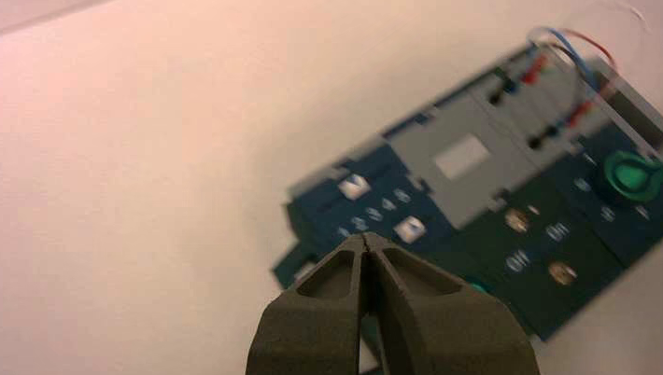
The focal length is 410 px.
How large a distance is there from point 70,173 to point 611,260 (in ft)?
1.75

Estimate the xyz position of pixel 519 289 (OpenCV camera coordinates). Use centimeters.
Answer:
(15.2, 8.3, 32.4)

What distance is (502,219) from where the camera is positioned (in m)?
0.34

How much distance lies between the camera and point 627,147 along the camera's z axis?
0.37 m

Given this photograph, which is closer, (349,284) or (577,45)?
(349,284)

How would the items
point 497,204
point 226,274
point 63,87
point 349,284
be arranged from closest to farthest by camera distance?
point 349,284 → point 497,204 → point 226,274 → point 63,87

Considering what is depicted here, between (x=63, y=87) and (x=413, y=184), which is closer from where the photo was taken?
(x=413, y=184)

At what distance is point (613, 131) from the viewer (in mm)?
376

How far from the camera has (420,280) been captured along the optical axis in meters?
0.10

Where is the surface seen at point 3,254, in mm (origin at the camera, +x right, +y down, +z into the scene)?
(-330, 67, 410)

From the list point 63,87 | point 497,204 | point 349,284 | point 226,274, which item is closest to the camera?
point 349,284

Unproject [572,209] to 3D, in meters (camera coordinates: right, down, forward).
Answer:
(0.211, 0.019, 0.349)

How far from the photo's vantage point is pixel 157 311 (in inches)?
15.52

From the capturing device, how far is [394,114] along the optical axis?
1.553ft

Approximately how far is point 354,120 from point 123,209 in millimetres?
268

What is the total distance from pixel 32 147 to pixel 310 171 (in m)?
0.31

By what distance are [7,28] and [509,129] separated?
596mm

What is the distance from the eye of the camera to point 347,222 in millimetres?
339

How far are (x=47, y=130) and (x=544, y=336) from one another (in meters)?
0.54

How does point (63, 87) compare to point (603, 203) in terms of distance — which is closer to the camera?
point (603, 203)

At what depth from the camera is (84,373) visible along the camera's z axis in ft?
1.23

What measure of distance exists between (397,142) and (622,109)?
0.23m

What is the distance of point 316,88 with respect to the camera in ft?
1.59
